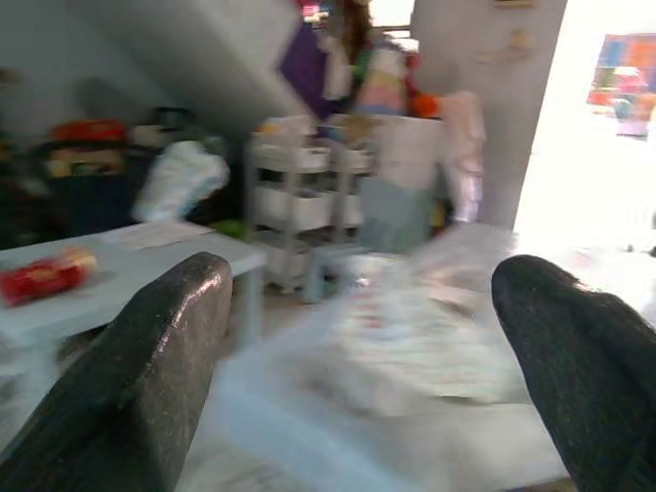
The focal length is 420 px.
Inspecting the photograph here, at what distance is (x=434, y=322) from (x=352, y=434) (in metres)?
0.111

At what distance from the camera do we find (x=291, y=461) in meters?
0.252

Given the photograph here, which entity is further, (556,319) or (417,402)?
(417,402)

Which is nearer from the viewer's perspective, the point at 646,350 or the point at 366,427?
the point at 646,350

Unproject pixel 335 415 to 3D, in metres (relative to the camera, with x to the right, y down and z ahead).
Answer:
(0.007, 0.107, 0.254)

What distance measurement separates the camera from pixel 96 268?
1.074 meters

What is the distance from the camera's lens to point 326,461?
0.773 ft

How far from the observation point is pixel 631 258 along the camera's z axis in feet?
2.304

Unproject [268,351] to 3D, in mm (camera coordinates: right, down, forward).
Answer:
(-43, 83, 317)

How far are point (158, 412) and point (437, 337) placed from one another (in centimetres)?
27.2

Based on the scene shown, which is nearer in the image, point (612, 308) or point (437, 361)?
point (612, 308)

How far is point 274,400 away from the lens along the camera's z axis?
266 millimetres

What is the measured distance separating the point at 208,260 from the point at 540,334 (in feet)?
0.231

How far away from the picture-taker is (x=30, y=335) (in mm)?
813

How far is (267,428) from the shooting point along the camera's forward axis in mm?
262

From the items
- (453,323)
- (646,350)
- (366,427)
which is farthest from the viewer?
(453,323)

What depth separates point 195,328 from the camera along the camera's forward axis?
7.5cm

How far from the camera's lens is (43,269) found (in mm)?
899

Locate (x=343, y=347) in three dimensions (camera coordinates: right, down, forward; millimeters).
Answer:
(15, 84, 329)

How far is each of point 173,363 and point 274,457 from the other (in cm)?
22.6

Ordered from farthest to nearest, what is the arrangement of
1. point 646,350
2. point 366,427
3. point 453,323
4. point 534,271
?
point 453,323 → point 366,427 → point 534,271 → point 646,350

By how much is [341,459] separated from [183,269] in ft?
0.618

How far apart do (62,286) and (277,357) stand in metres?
0.807
